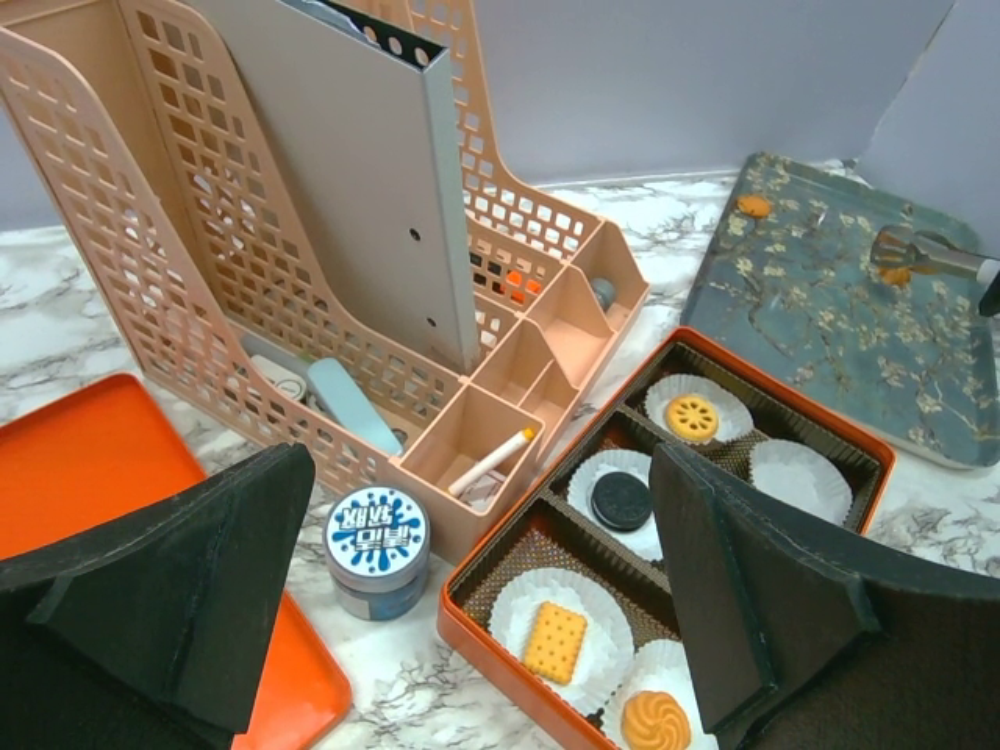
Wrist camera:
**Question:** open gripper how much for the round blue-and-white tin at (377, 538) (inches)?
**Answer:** 2.4 inches

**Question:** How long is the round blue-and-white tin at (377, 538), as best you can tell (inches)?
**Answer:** 3.4 inches

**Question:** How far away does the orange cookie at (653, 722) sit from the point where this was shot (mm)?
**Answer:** 367 millimeters

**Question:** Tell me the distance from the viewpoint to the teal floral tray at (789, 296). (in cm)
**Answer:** 66.4 centimeters

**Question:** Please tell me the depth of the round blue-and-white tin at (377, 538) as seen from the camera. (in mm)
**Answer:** 367 millimeters

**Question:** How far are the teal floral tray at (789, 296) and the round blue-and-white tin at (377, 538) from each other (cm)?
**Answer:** 52.2 centimeters

